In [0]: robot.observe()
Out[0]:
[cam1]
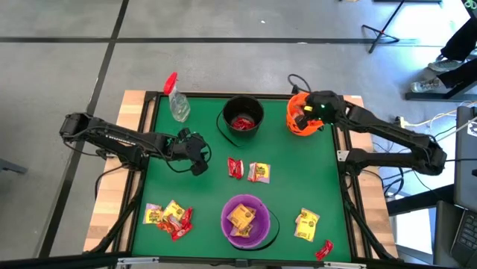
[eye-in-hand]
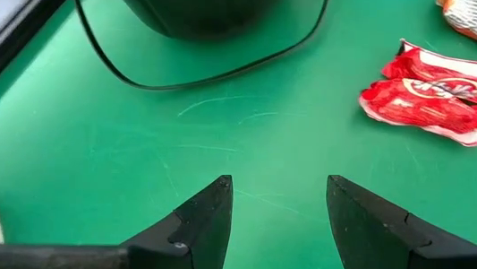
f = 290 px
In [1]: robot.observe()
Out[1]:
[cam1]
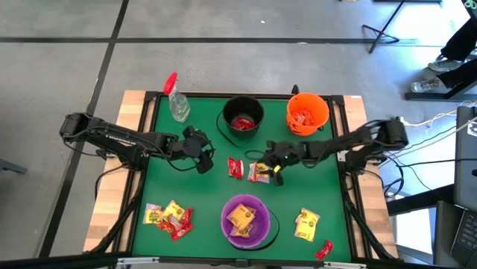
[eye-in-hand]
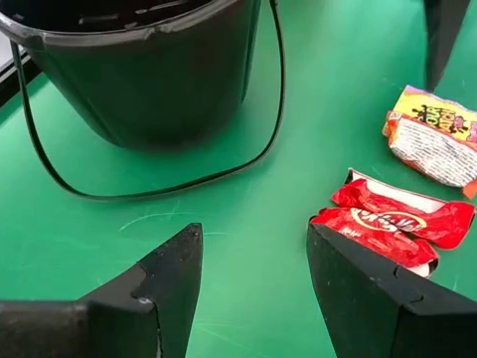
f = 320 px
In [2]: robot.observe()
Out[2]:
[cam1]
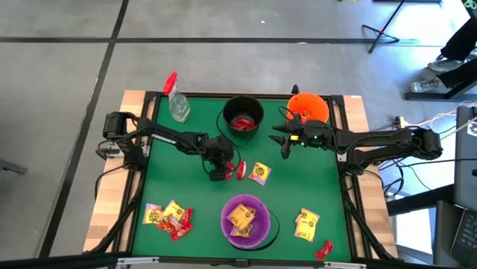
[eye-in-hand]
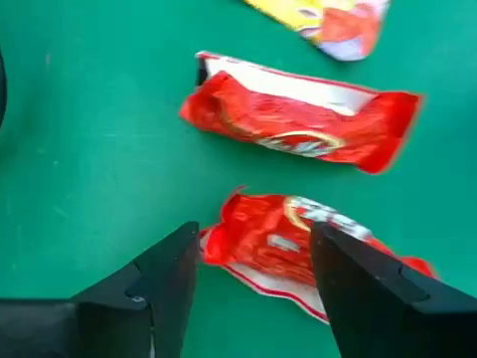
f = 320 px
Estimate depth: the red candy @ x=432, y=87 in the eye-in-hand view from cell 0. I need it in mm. 192
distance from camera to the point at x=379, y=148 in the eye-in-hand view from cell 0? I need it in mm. 203
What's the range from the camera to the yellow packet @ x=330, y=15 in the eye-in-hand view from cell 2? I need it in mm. 147
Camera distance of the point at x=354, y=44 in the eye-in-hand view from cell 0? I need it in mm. 236
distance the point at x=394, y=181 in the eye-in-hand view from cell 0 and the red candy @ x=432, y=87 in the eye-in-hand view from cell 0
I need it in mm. 69
